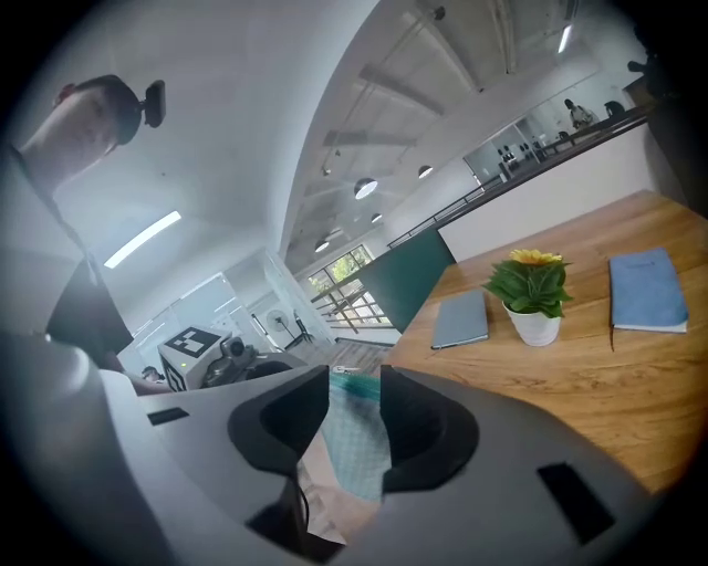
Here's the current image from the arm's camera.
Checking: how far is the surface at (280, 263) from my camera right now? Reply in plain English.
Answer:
2.96 m, roughly.
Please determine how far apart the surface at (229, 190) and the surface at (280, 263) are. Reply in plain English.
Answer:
Looks like 1.52 m.
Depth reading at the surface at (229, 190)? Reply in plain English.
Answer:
The camera is 2.06 m from the surface at (229, 190).
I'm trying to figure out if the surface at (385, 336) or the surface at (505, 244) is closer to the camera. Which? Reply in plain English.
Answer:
the surface at (505, 244)
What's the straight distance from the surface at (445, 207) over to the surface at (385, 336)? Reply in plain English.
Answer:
Just about 4.92 m.
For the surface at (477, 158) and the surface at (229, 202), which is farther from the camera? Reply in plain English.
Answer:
It would be the surface at (477, 158).
